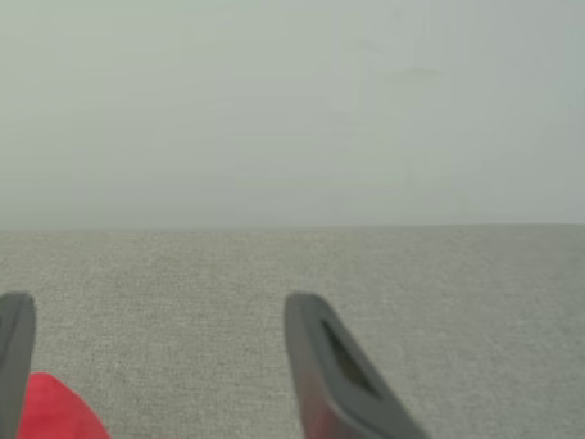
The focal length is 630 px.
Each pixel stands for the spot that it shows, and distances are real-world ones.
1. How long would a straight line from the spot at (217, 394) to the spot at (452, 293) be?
16.9 centimeters
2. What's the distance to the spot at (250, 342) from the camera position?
34.9 centimeters
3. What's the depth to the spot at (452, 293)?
40.7 centimeters
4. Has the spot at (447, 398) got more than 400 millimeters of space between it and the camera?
no
